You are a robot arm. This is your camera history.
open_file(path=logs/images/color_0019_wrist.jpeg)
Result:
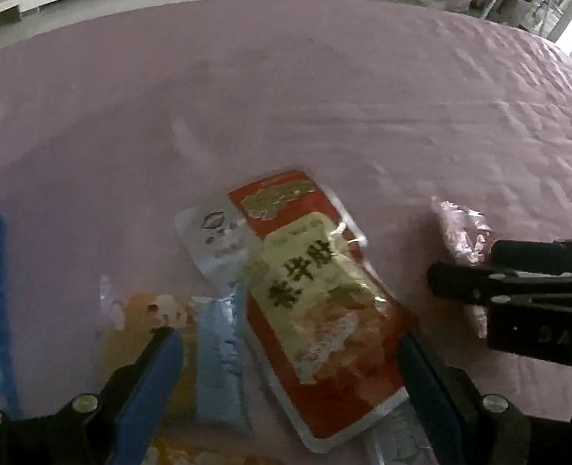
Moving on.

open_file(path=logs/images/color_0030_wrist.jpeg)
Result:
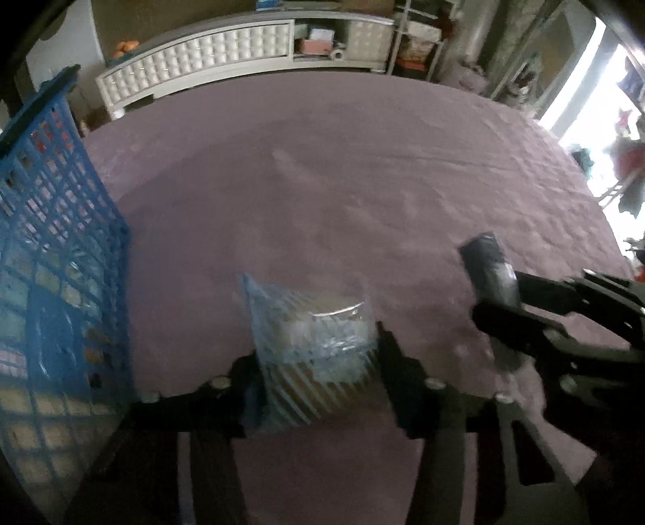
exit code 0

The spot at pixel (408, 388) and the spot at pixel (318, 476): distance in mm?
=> 73
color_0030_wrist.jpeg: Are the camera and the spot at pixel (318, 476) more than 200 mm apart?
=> Nope.
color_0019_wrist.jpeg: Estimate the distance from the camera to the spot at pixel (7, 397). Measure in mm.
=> 114
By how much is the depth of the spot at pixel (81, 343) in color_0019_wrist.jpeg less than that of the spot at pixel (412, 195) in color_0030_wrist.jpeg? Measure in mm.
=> 25
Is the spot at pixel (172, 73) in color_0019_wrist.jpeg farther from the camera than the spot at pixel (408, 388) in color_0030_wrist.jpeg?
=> Yep.
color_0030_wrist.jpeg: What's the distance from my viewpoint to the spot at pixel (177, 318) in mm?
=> 118
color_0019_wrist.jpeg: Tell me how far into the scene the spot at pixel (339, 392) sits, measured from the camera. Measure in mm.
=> 132
